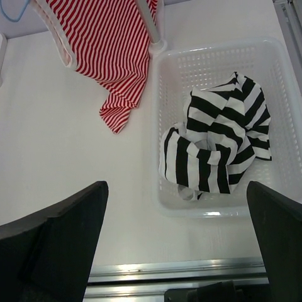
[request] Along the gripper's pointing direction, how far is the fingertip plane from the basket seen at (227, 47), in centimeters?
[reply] 41.2 cm
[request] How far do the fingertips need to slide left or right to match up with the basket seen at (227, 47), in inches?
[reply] right: 4.0 in
